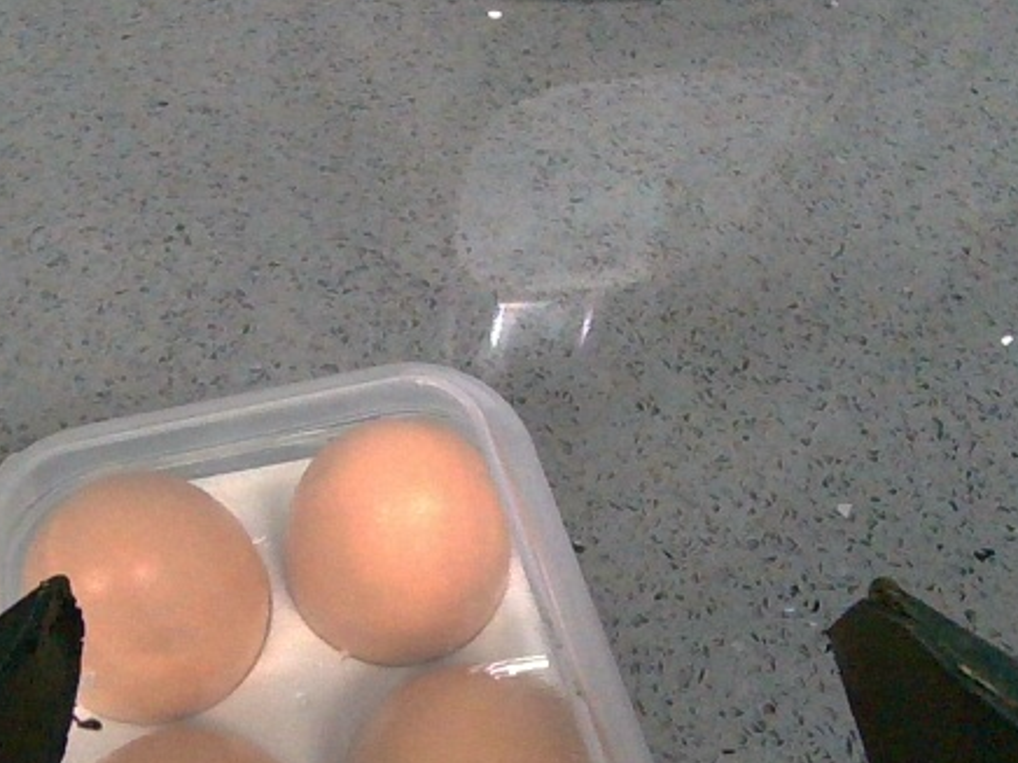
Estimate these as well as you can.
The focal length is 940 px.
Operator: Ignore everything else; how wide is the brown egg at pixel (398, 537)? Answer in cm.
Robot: The brown egg at pixel (398, 537): about 3.9 centimeters.
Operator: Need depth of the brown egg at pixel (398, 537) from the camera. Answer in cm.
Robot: Approximately 15.0 centimeters.
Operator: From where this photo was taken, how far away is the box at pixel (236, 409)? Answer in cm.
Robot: About 15.4 centimeters.
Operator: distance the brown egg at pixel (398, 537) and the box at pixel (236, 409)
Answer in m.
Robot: They're about 0.034 meters apart.
